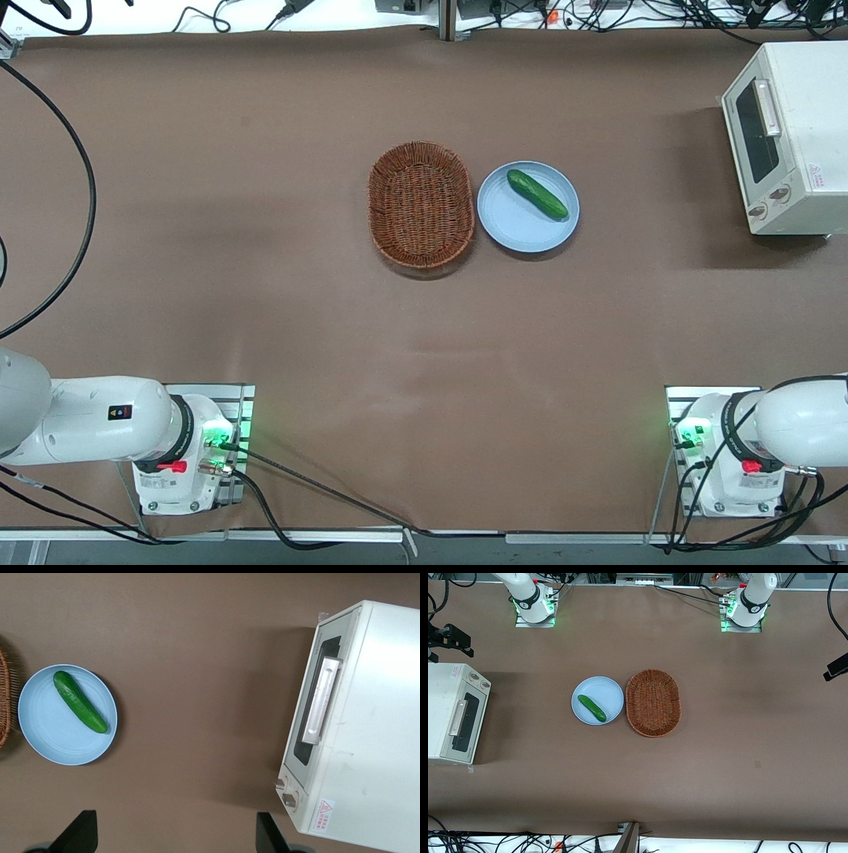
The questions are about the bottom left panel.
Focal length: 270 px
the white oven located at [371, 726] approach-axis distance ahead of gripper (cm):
23.8
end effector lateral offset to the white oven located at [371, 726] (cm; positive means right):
25.8
